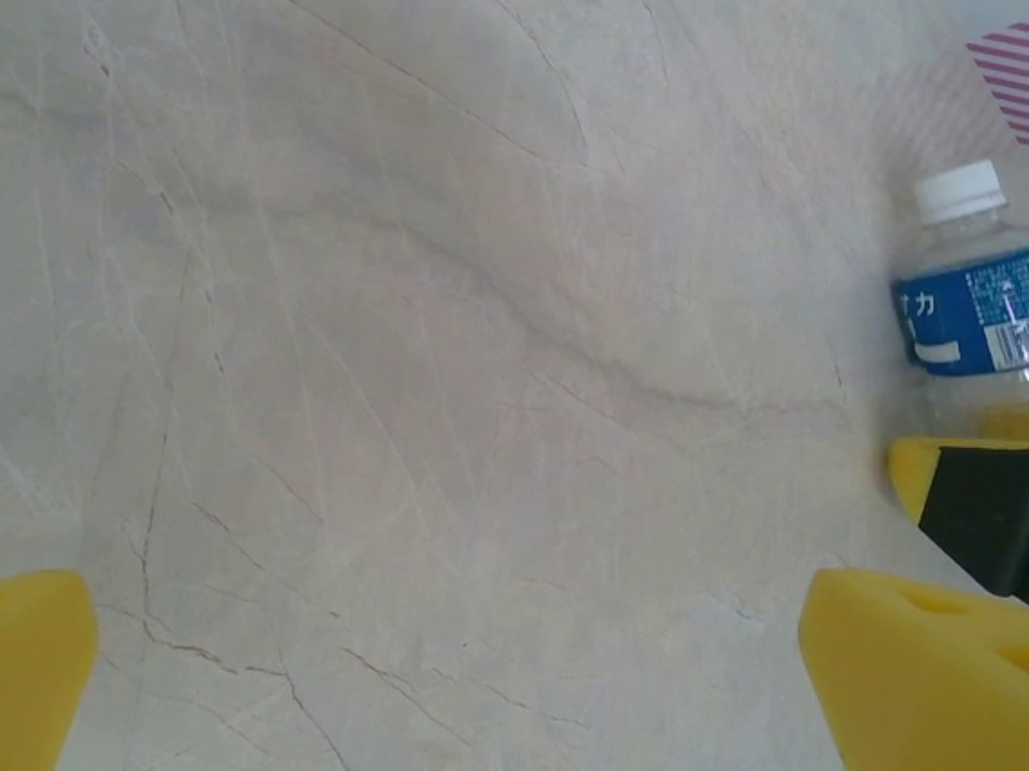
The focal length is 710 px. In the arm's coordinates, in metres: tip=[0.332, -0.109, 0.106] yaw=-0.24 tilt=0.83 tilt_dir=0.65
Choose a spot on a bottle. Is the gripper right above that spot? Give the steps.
Bottle: at (963, 291)
Where the gripper would land: (231, 539)
Offset right in the image ≈ 0.307 m
Offset up in the image ≈ 0.087 m
Image right, in the arm's axes = (cos(yaw), sin(yaw)) = (cos(-0.24), sin(-0.24)) = (0.971, -0.238)
Image up, in the arm's axes = (-sin(yaw), cos(yaw)) = (0.238, 0.971)
Move = offset right × image right + offset up × image up = 0.307 × (0.971, -0.238) + 0.087 × (0.238, 0.971) = (0.319, 0.011) m
Target = tip + move = (0.332, -0.109) + (0.319, 0.011) = (0.651, -0.098) m
Length of the move = √(0.319² + 0.011²) = 0.319 m
Lined up (within 0.02 m)? 0.319 ≥ 0.02, so no
